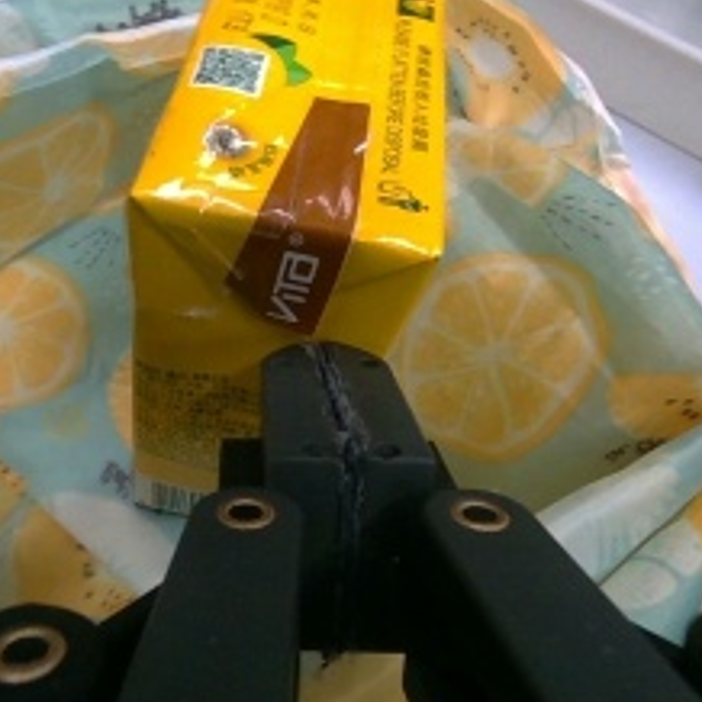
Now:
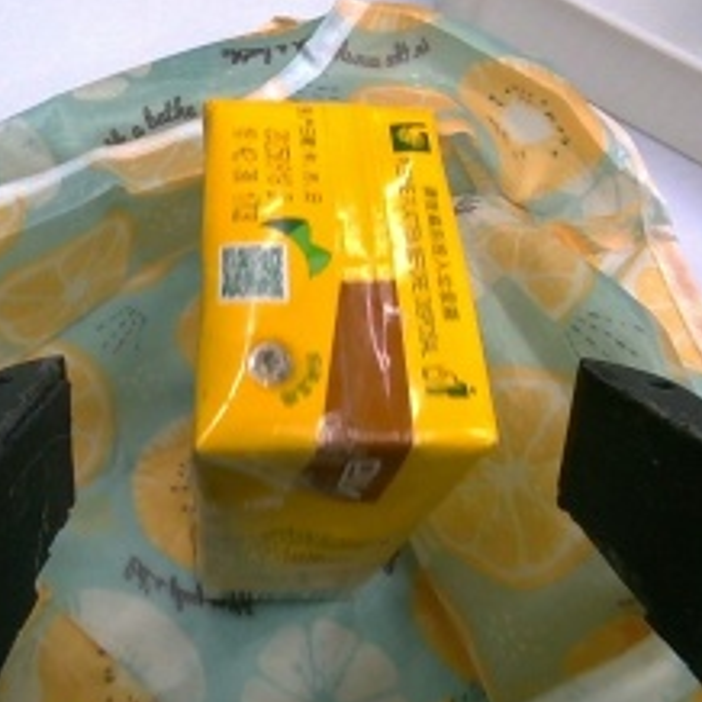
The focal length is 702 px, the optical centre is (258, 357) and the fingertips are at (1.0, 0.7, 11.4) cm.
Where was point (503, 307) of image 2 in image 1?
[479, 203]
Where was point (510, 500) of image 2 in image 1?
[495, 376]
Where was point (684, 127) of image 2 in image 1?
[623, 89]
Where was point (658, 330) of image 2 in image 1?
[629, 206]
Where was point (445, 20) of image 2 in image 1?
out of view
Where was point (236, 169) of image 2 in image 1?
out of view
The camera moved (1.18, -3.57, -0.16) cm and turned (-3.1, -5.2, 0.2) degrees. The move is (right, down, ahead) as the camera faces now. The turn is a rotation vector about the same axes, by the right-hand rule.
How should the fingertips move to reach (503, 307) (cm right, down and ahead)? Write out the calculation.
Match in image 1: (479, 203)
Lens distortion: small
Corrected for the turn = (479, 203) rotated by (3.1, 5.2, -0.2) degrees = (554, 156)
Parallax in y = 156 - 307 = -151 px
Pixels from centre = 156 - 357 = -201 px
Depth = (focal length × move down - pixels from centre × move ahead) / parallax = (702 × (-3.57) - (-201) × (-0.16)) / (-151) = (-2506.14 - 32.16) / (-151) = -2538.3 / (-151) = 16.8 cm
Right of the camera = (x - centre x) × depth / focal length = (503 - 258) × 16.8 / 702 = 5.9 cm
Down from the camera = (y - centre y) × depth / focal length = (307 - 357) × 16.8 / 702 = -1.2 cm
From the fingertips = (right, down, depth) - fingertips = (5.9, -1.2, 16.8) - (1.0, 0.7, 11.4) = (4.9, -1.9, 5.4) cm
Between the fingers? no
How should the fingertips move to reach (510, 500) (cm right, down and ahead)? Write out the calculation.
Match in image 1: (495, 376)
Lens distortion: small
Corrected for the turn = (495, 376) rotated by (3.1, 5.2, -0.2) degrees = (568, 337)
Parallax in y = 337 - 500 = -163 px
Pixels from centre = 337 - 357 = -20 px
Depth = (focal length × move down - pixels from centre × move ahead) / parallax = (702 × (-3.57) - (-20) × (-0.16)) / (-163) = (-2506.14 - 3.2) / (-163) = -2509.34 / (-163) = 15.4 cm
Right of the camera = (x - centre x) × depth / focal length = (510 - 258) × 15.4 / 702 = 5.5 cm
Down from the camera = (y - centre y) × depth / focal length = (500 - 357) × 15.4 / 702 = 3.1 cm
From the fingertips = (right, down, depth) - fingertips = (5.5, 3.1, 15.4) - (1.0, 0.7, 11.4) = (4.5, 2.4, 4.0) cm
Between the fingers? no
